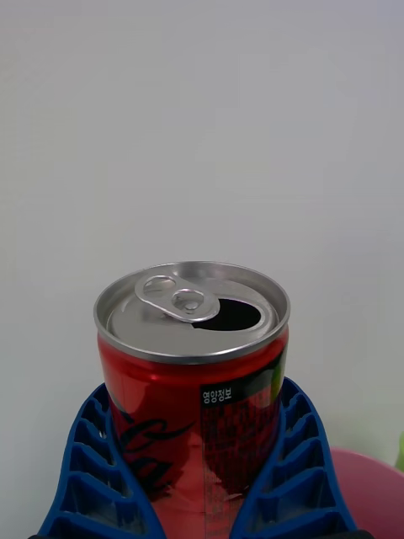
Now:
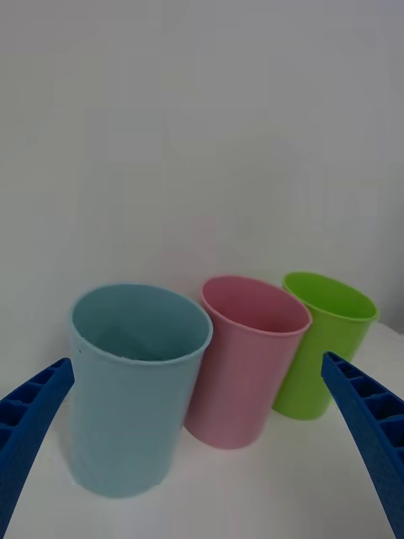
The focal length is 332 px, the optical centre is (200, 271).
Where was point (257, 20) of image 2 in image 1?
[345, 71]
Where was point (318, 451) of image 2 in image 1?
out of view
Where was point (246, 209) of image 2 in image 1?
[333, 326]
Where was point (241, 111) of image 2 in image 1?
[325, 192]
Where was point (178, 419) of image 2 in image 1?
out of view
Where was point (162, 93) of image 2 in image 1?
[213, 174]
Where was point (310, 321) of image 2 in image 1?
out of view
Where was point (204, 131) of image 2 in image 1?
[274, 223]
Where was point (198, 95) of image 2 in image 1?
[264, 174]
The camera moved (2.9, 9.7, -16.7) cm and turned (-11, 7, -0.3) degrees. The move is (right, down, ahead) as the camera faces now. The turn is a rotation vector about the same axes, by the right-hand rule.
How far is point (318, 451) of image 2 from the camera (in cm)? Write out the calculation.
Same point in image 1: out of view, so can't triangulate
Estimated depth ~ 54.7 cm
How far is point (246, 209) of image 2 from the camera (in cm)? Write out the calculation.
Same point in image 1: (333, 326)
Lens distortion: small
Corrected for the turn = (333, 326) rotated by (11, -7, 0.3) degrees = (286, 261)
Disparity in y = 261 - 209 = 52 px
Pixels from centre = 261 - 271 = -10 px
Depth = (focal length * move down - pixels from centre * move ahead) / disparity = (332 * 9.7 - (-10) * (-16.7)) / 52 = (3220.4 - 167) / 52 = 3053.4 / 52 = 58.7 cm
